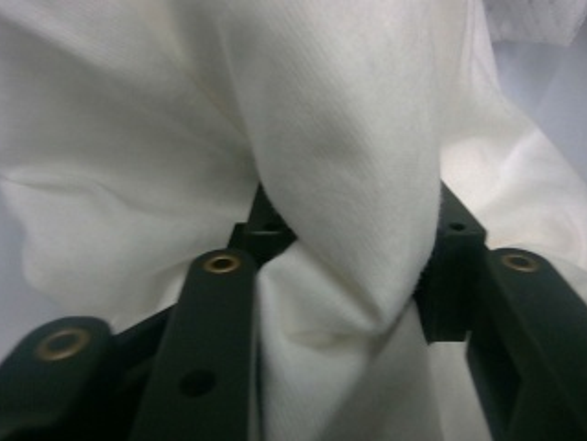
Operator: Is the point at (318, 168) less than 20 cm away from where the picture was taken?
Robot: Yes
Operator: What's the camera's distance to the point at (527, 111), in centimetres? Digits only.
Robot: 15.3
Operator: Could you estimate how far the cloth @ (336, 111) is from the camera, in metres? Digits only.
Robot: 0.067
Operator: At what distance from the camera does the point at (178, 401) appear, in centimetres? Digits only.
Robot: 5.0
